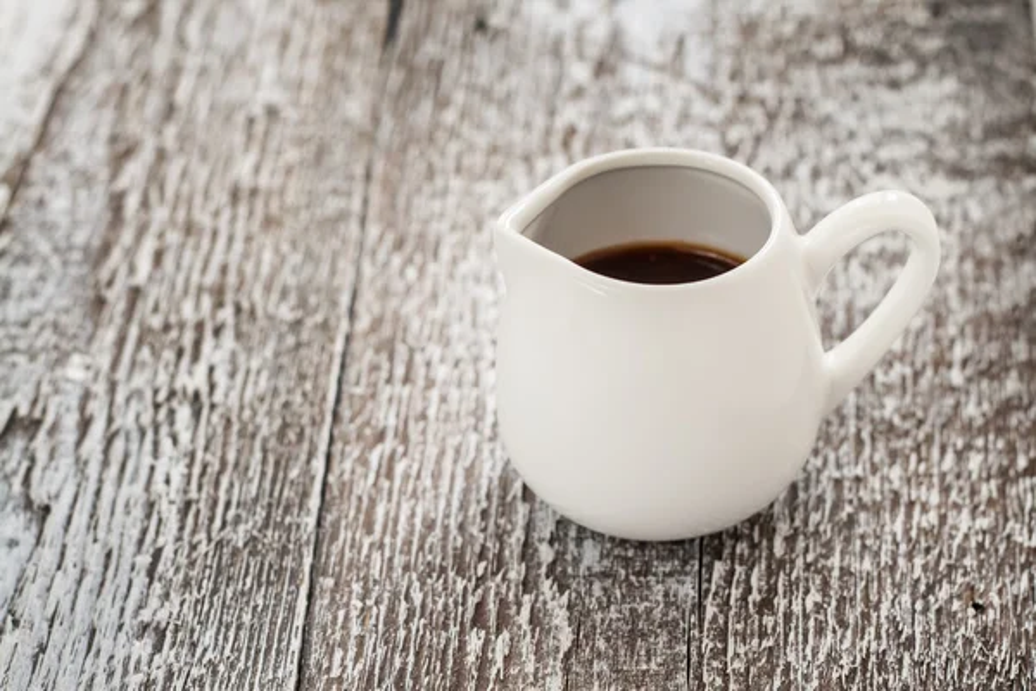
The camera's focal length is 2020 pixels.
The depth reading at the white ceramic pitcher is 15.6 inches.
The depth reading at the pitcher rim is 17.0 inches.
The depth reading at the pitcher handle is 16.7 inches.
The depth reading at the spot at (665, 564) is 17.2 inches.
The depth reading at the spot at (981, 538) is 17.3 inches.
